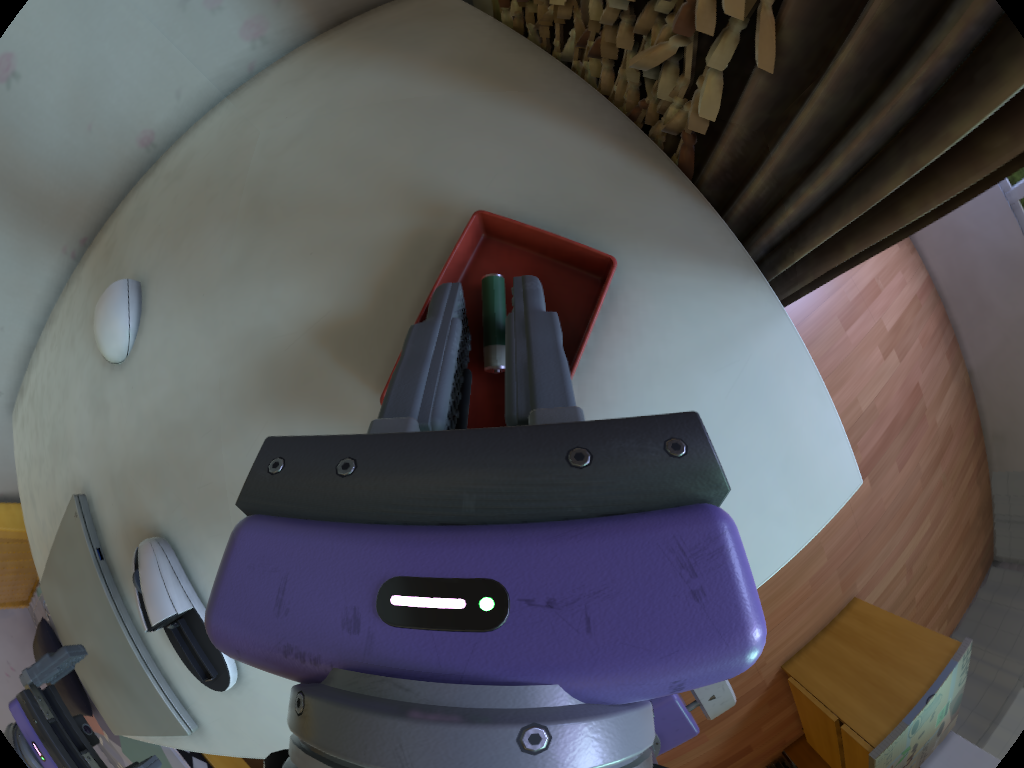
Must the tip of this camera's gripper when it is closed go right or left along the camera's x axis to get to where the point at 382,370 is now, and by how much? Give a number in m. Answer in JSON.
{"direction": "left", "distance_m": 0.054}

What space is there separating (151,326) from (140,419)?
73mm

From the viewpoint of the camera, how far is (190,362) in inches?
7.26

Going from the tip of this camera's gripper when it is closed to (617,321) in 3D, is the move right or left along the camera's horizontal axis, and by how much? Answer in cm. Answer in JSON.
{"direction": "right", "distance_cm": 5.9}

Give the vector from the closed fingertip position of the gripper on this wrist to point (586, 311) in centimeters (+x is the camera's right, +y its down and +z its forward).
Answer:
(4.4, -0.3, 2.0)

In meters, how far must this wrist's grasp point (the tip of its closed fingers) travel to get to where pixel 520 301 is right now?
0.03

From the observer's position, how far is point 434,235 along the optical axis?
0.600ft

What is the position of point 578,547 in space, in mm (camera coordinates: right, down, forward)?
(10, 24, 49)

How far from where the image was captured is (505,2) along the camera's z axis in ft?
0.65

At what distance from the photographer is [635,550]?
4.8cm

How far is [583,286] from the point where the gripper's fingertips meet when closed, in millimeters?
51

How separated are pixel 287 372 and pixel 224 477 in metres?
0.08

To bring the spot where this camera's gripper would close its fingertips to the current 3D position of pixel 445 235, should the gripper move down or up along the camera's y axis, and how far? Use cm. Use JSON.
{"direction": "up", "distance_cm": 4.7}

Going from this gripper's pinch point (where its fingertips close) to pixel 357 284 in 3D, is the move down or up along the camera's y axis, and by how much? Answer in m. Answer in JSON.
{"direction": "up", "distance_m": 0.022}

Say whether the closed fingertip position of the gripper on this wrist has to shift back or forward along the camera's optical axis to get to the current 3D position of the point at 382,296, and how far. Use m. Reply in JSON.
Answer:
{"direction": "forward", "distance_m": 0.030}

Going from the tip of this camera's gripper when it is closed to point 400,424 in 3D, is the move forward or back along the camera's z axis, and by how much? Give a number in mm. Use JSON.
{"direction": "back", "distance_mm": 67}

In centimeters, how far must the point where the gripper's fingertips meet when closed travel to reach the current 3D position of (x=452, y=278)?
3.2

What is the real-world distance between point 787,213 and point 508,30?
26.4 cm

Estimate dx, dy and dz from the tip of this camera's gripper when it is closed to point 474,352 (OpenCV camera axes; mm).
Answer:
(-9, 16, 20)

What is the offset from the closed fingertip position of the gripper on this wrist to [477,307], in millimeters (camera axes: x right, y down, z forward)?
(-8, -5, 23)
